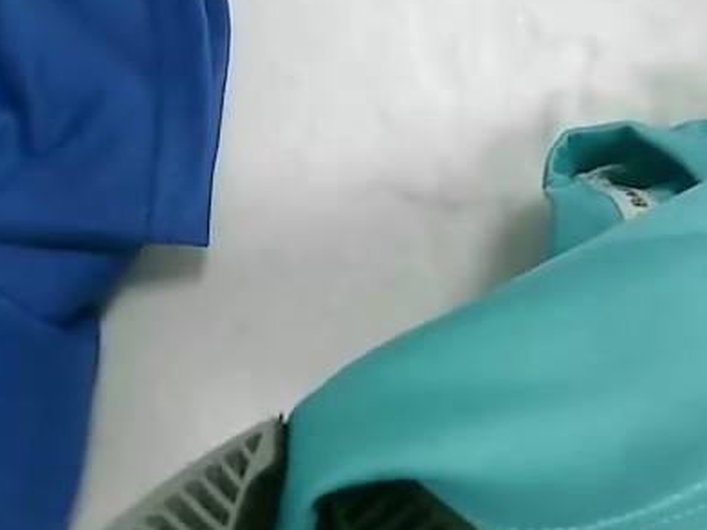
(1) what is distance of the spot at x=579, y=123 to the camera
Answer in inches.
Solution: 8.8 in
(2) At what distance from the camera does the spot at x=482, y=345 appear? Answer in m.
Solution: 0.119 m
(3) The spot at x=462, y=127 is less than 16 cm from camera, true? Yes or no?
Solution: no
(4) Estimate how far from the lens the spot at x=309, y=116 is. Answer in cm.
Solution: 25.2 cm
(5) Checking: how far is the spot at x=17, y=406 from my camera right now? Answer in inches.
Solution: 8.9 in
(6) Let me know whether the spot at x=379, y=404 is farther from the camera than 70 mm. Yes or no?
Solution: yes
